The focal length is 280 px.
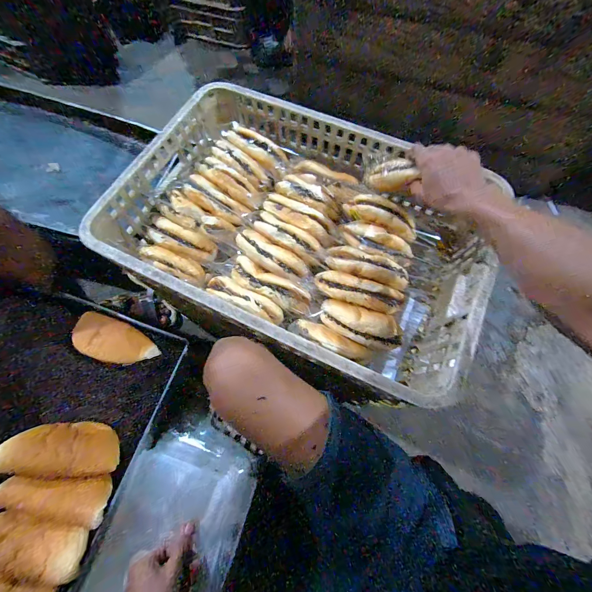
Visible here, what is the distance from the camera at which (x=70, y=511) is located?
14.81 inches

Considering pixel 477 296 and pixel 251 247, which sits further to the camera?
pixel 251 247

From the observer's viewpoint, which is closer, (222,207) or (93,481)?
(93,481)

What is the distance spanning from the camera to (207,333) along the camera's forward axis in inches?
31.20

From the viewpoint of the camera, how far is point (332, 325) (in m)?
0.459

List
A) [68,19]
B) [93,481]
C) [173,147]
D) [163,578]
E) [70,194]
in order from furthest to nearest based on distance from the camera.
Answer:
[68,19]
[70,194]
[173,147]
[93,481]
[163,578]

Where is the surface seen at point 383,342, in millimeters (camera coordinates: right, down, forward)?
(140, 75, 453)

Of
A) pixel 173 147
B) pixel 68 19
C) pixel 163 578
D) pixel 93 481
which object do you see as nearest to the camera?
pixel 163 578

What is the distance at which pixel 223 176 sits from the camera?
1.763ft

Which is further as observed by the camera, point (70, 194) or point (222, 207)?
point (70, 194)

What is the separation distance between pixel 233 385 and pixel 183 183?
15.72 inches

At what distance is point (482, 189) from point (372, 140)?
24.5 centimetres

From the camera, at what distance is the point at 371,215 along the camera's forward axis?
1.670ft

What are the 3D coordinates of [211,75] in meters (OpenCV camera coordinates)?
(-0.368, -0.958, 1.231)

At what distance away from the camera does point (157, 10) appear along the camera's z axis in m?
1.080

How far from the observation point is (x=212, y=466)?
0.441 meters

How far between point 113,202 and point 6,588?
0.520 meters

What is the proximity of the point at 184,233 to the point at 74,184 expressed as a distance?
0.502m

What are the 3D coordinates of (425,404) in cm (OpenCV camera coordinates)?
(15.8, 13.1, 34.3)

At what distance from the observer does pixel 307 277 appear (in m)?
0.501

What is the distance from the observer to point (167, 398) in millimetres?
465

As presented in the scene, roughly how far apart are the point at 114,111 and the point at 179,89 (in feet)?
0.964

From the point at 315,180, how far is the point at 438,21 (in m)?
0.269
